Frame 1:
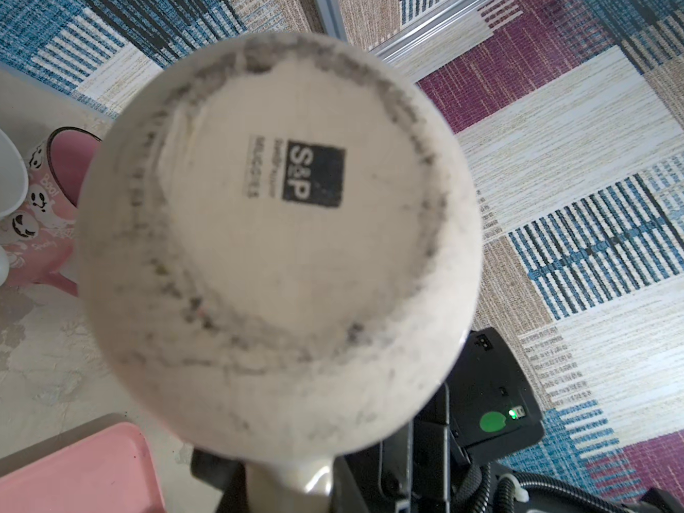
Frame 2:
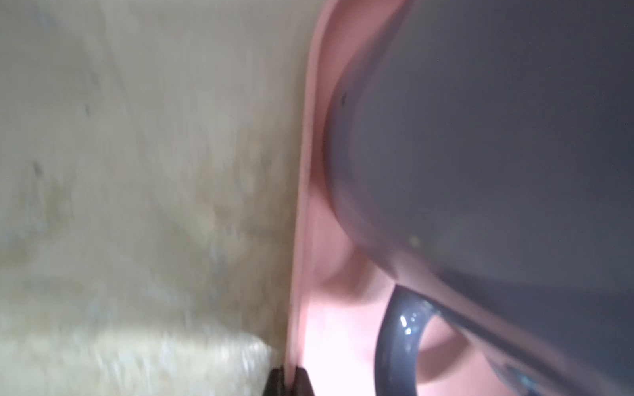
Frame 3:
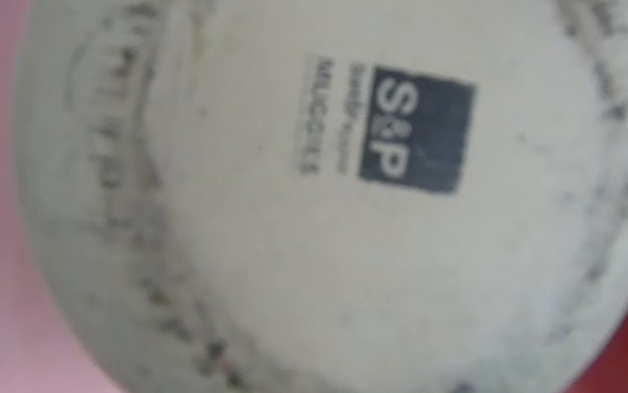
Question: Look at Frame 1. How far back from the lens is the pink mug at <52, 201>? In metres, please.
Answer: About 0.221m.

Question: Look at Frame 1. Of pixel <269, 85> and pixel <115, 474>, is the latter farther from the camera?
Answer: Yes.

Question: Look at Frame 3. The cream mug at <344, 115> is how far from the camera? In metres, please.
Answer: Roughly 0.055m from the viewpoint.

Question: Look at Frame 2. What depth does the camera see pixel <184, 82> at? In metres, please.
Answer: Somewhere near 0.086m.

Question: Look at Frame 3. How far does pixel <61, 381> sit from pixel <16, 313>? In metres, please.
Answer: The distance is about 0.021m.

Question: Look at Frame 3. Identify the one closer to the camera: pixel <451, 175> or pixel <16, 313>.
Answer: It's pixel <451, 175>.

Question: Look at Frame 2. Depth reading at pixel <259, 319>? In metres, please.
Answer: 0.104m, roughly.

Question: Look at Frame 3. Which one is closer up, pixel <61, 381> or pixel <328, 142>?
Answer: Pixel <328, 142> is in front.

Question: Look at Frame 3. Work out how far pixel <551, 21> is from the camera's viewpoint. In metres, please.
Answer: Close to 0.053m.

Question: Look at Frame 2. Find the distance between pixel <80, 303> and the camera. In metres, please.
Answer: Close to 0.090m.

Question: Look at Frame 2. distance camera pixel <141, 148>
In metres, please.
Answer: Depth: 0.086m.

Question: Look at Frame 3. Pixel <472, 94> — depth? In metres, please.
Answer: 0.054m or so.

